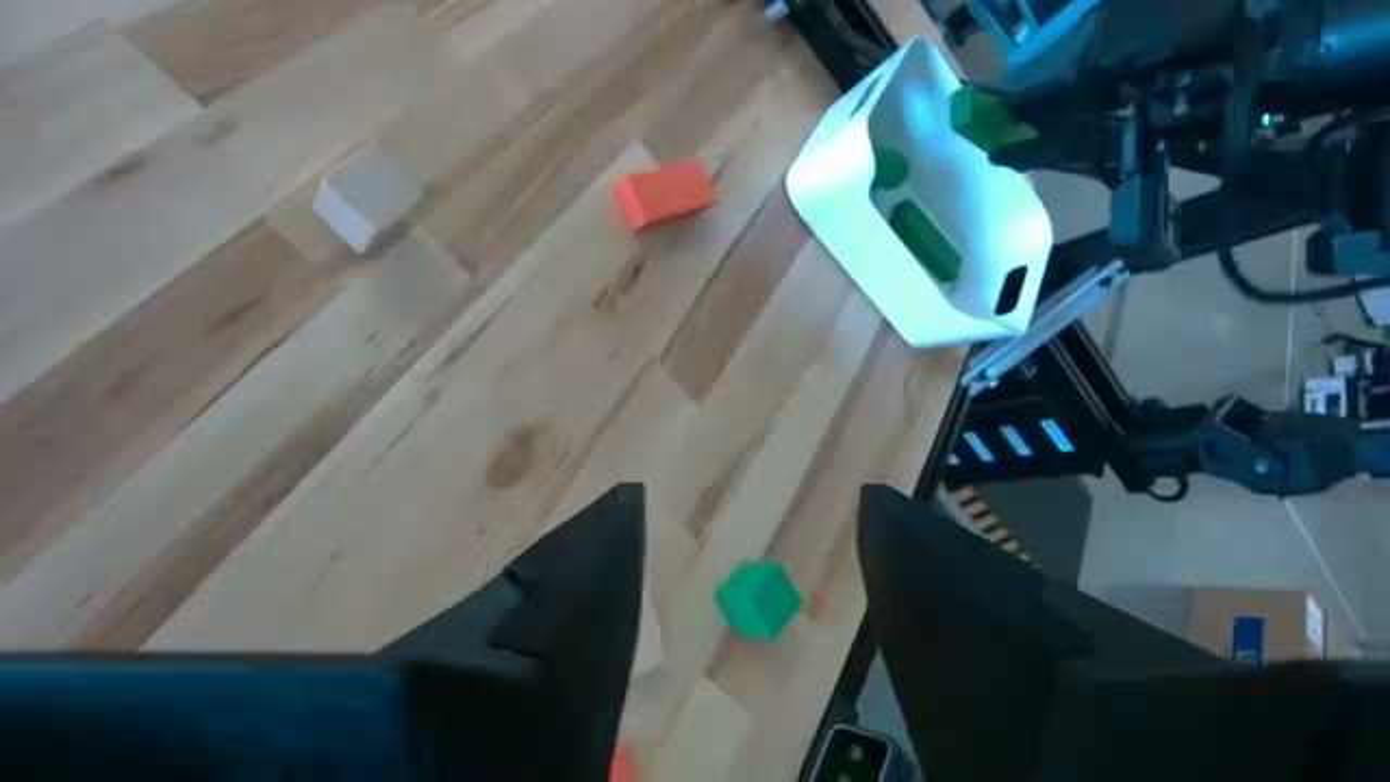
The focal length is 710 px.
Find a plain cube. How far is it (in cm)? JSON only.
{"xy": [370, 192], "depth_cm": 29.9}
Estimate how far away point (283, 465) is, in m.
0.286
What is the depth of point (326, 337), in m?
0.304
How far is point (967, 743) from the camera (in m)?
0.075
